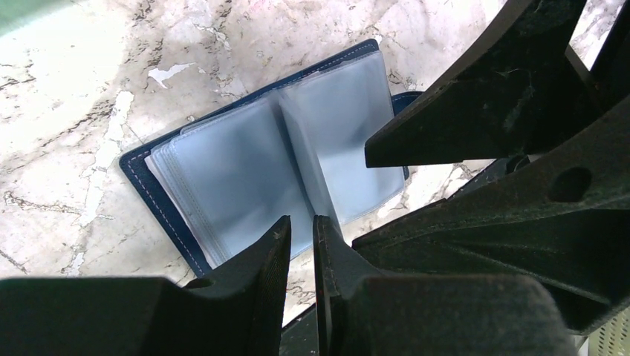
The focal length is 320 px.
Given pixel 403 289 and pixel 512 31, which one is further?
pixel 512 31

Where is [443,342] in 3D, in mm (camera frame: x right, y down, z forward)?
(12, 15, 30)

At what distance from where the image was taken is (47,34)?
0.123 metres

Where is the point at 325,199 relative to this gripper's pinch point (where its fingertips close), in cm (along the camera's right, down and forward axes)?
(1.2, -0.8, 4.3)

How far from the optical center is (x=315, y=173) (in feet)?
0.607

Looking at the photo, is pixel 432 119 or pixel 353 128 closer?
pixel 432 119

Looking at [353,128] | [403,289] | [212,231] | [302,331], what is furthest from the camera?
[302,331]

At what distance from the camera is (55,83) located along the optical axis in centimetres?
12.7

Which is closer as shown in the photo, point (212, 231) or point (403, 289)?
point (403, 289)

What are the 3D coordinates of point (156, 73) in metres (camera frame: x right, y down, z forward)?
(-0.073, -0.049, 0.145)

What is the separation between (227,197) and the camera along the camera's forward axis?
0.553 ft

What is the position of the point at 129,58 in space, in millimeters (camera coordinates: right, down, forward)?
(-82, -54, 138)

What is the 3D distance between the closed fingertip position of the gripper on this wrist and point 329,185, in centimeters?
5.1

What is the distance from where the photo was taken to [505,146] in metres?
0.148

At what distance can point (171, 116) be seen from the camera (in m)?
0.153

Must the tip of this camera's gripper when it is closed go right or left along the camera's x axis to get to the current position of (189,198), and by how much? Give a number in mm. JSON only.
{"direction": "left", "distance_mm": 56}

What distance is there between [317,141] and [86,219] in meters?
0.119

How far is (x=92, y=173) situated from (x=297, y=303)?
150 mm

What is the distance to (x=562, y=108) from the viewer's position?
0.125 metres

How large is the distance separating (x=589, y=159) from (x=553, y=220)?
27 mm

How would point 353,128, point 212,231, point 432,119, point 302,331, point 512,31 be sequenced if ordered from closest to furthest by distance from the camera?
point 512,31 < point 432,119 < point 212,231 < point 353,128 < point 302,331

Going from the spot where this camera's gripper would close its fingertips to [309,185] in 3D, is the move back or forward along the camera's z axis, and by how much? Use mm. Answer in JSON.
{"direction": "forward", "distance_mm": 45}

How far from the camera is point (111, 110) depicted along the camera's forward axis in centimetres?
13.9

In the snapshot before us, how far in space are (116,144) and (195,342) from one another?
13.2 centimetres

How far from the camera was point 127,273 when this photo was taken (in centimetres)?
16.0

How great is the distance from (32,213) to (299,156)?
0.124 m

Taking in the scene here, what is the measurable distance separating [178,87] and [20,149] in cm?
6.6
